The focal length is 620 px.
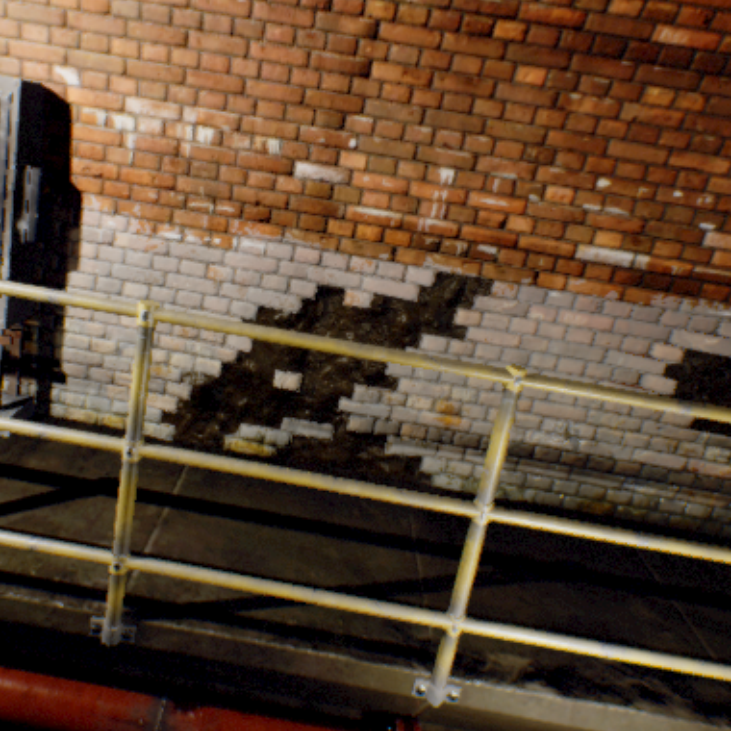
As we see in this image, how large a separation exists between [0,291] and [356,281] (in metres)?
1.88

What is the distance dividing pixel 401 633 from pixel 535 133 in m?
2.40

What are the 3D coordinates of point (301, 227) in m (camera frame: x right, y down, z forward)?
(-0.36, -0.77, 3.28)

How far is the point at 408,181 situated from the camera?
10.5 ft

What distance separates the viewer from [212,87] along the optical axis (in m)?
2.95

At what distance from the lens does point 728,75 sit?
2.93m

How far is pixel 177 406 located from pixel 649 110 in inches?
118

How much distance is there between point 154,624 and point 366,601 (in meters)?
0.82

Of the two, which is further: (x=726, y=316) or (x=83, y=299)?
(x=726, y=316)

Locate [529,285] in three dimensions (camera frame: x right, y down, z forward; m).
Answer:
(0.89, -0.46, 3.45)

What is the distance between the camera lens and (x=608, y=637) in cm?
299

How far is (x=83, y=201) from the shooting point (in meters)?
3.18

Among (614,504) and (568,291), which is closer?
(568,291)

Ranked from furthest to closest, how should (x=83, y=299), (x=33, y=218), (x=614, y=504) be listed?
(x=614, y=504), (x=33, y=218), (x=83, y=299)

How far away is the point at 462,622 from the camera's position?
8.04ft

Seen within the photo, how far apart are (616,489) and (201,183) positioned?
299cm

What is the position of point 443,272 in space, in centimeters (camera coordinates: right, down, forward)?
(42, -53, 340)

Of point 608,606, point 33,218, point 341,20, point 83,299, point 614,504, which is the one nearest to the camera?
point 83,299

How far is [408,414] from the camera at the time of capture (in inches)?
146

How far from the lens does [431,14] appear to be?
275cm

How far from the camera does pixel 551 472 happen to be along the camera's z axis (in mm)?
3877

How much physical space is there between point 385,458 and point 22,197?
2501 mm
